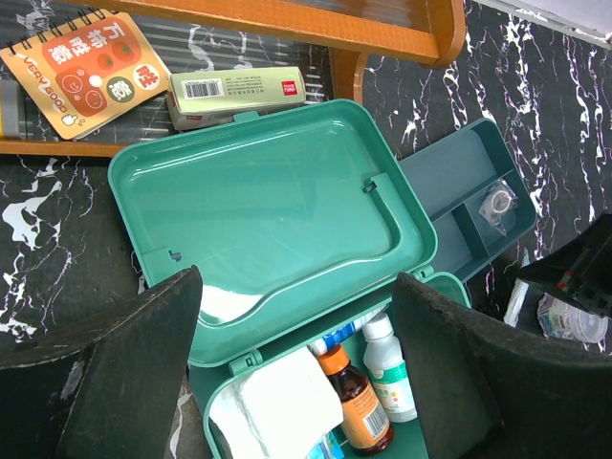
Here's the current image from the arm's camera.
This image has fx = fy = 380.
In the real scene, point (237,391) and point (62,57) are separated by 29.8 cm, point to point.
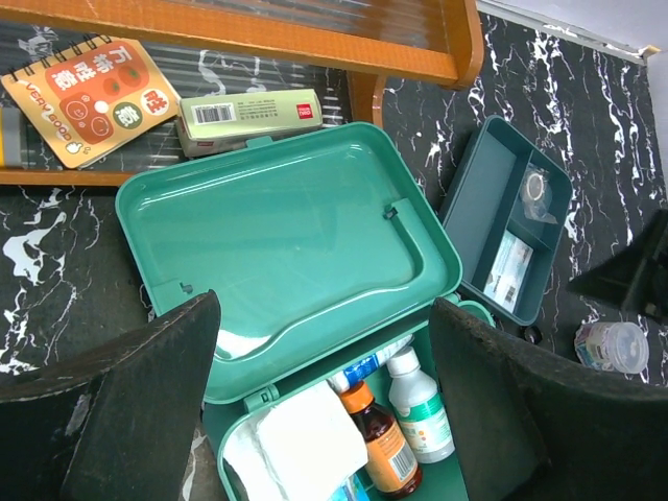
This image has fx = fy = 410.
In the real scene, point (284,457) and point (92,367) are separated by 23.4 cm, point to point.
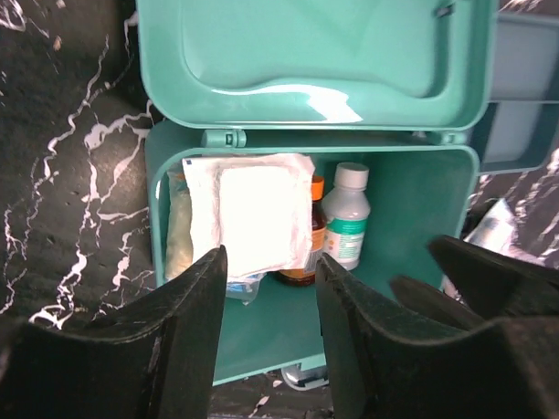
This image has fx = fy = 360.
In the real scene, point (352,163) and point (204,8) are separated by 20.1 cm, point to point.
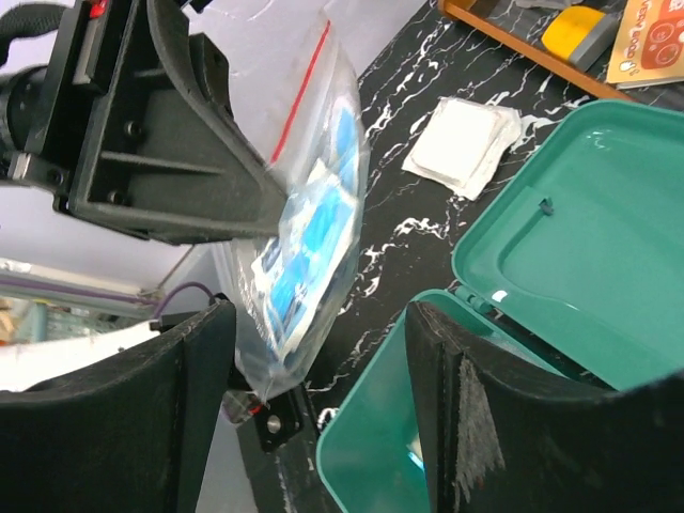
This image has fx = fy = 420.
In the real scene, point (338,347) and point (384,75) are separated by 35.4 cm, point to point.
